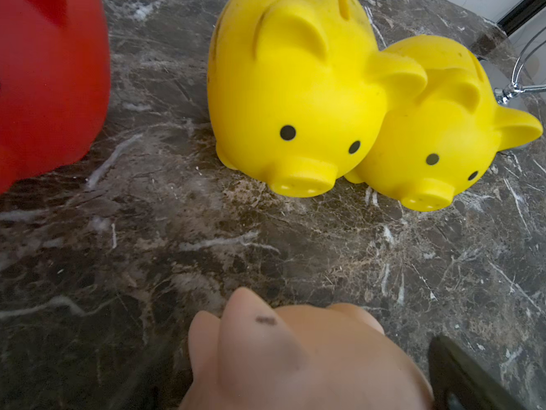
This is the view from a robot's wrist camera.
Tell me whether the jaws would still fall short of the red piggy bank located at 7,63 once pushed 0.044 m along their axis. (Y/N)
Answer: N
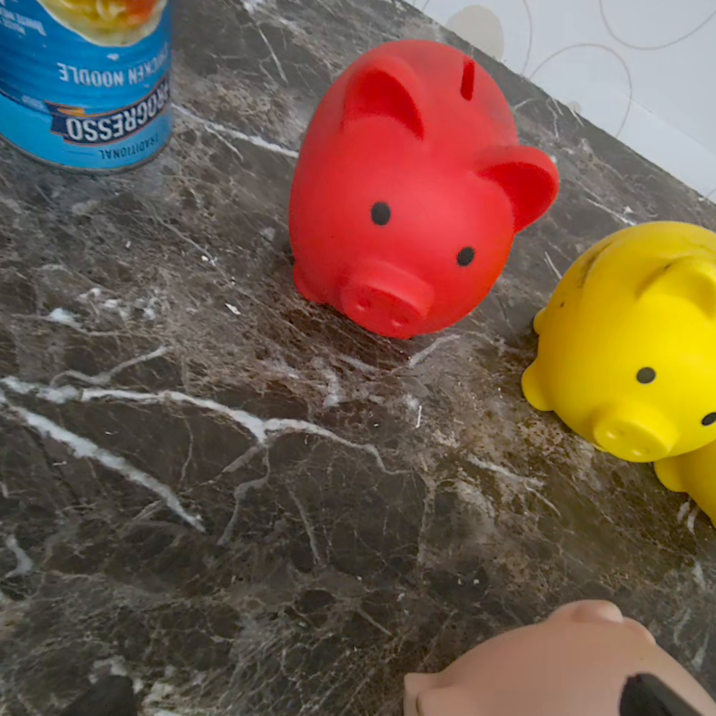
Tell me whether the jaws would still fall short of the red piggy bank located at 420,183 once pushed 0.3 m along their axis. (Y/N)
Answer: N
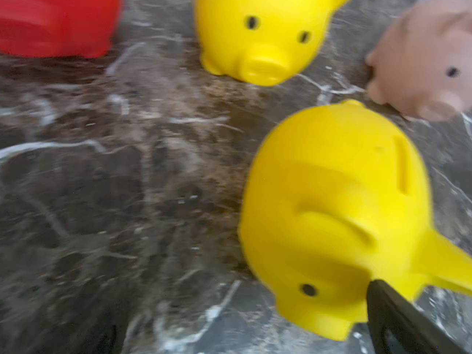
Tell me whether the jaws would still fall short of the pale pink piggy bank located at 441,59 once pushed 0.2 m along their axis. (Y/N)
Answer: N
